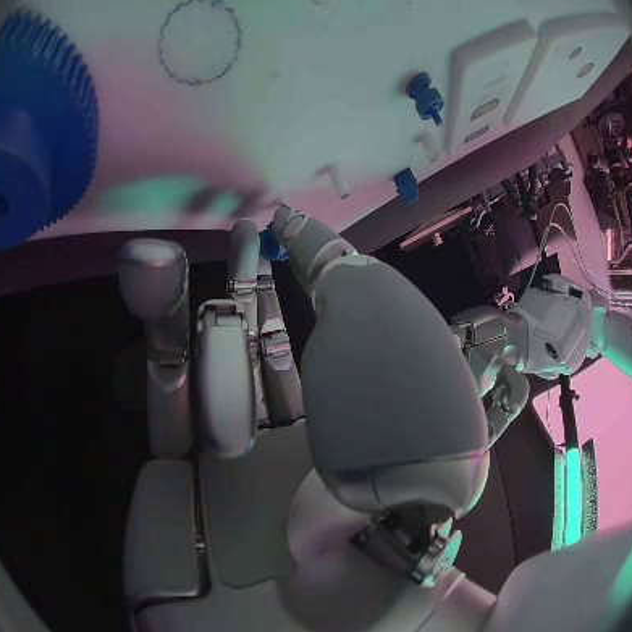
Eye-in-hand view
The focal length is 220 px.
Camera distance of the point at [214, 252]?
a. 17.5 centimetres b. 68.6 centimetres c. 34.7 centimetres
a.
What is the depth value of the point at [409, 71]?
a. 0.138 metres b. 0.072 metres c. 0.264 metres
b.
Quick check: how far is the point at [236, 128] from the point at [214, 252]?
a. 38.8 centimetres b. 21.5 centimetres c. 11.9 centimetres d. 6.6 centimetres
c.
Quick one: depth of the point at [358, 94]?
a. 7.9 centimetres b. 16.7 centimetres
a.
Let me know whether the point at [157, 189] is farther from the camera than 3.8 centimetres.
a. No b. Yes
b.
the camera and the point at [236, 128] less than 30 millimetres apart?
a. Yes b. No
b.
